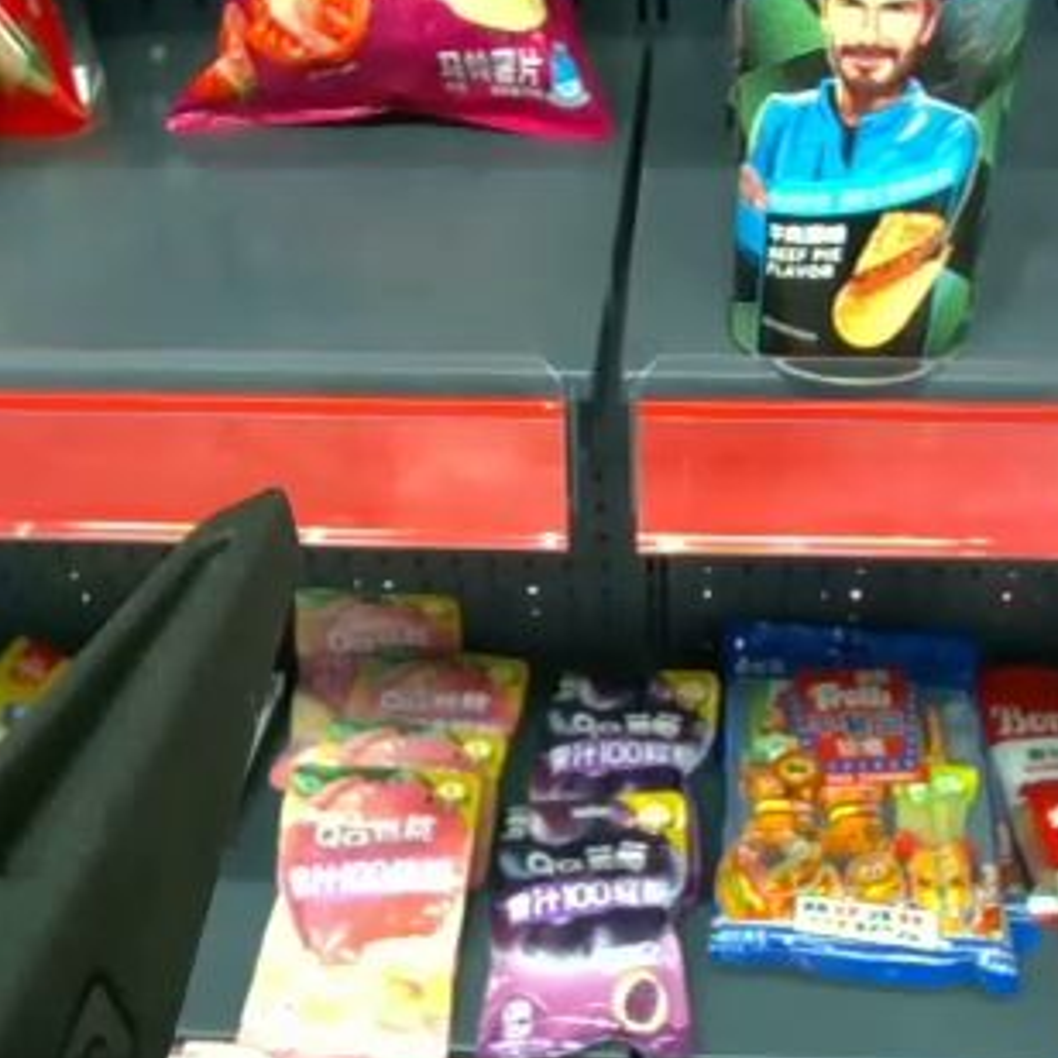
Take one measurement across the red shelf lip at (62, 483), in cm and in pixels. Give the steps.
Physical size ≈ 3.9 cm
Opposite edges: (61, 539), (64, 394)
Size in the image = √((64 - 61)² + (539 - 394)²) = 145 px
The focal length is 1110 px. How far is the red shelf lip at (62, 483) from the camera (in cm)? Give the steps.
Distance from the camera = focal length · physical size / size in the image = 1110 · 3.9 / 145 = 29.9 cm
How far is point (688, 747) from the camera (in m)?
0.674
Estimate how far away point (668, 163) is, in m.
0.394
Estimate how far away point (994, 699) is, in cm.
70.8
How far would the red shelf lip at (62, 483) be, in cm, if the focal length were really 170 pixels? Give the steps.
Distance from the camera = focal length · physical size / size in the image = 170 · 3.9 / 145 = 4.6 cm
